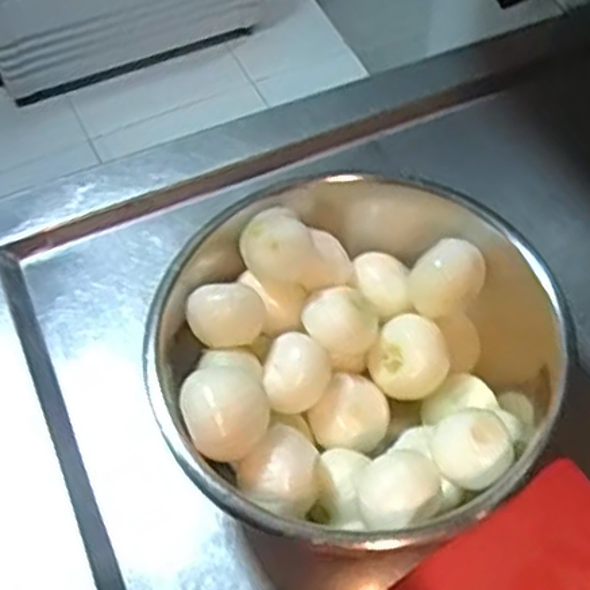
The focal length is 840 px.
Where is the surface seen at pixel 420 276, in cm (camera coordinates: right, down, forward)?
(9.0, -1.4, 59.2)

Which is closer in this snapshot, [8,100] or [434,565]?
[434,565]

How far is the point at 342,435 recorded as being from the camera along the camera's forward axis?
1.923 ft

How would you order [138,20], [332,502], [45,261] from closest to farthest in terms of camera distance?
[332,502] < [45,261] < [138,20]

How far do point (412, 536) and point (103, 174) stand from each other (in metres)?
0.43

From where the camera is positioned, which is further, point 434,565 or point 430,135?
point 430,135

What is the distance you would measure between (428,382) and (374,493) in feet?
0.38

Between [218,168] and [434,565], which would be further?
[218,168]

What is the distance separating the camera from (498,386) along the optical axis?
61.8cm

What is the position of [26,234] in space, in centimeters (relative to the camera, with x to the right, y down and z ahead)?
(-22.3, -5.1, 71.4)

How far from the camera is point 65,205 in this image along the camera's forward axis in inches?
28.65

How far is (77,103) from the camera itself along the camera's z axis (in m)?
1.94

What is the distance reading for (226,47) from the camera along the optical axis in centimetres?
208.1

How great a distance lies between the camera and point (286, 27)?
2.13 meters

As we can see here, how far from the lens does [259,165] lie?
2.428ft

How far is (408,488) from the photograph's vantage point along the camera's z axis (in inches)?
19.74

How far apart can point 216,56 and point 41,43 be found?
44.1 cm

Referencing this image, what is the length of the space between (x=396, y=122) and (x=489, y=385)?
0.28 m

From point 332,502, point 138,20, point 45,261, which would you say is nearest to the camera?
point 332,502

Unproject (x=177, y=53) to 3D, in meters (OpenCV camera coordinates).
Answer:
(-0.281, -0.583, 2.025)

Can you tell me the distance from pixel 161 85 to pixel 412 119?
53.50 inches

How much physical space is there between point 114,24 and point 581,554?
5.331 ft

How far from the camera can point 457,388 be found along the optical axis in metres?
0.60
